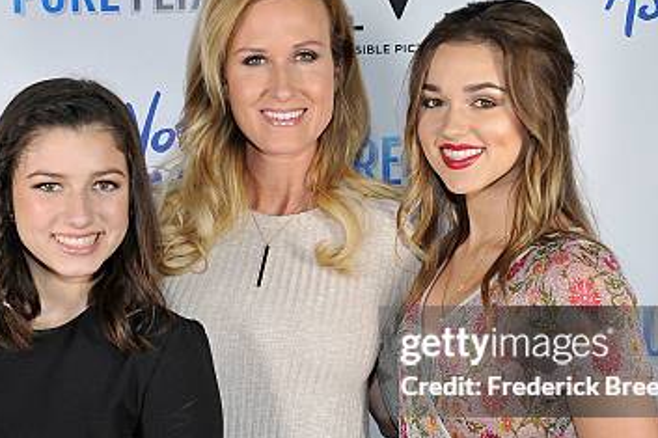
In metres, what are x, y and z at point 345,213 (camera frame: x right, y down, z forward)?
(0.03, -0.01, 1.83)

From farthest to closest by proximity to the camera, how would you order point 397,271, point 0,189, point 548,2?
point 548,2 → point 397,271 → point 0,189

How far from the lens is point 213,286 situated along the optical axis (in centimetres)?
180

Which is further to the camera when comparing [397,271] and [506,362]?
[397,271]

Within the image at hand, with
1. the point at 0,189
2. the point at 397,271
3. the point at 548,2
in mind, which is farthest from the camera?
the point at 548,2

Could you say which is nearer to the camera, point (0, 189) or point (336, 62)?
point (0, 189)

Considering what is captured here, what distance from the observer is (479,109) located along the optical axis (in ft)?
5.28

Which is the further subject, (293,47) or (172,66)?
(172,66)

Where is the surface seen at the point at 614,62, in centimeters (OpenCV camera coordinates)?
(58, -32, 243)

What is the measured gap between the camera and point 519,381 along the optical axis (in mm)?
1501

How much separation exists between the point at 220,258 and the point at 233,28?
36 centimetres

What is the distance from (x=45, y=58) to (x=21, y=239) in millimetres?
1082

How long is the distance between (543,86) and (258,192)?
55 centimetres

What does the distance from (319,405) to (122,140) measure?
1.74 ft

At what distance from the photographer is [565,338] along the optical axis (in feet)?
4.72

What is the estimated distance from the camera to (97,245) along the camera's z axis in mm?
1402

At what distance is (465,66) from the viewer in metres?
1.62

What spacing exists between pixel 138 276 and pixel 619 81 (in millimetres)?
1346

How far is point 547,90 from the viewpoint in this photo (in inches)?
62.4

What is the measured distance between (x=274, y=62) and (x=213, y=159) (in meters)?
0.20

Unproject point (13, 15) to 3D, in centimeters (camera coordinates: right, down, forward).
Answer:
(-66, -42, 242)

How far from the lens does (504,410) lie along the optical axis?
4.97ft

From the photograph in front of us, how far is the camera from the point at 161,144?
8.07 feet
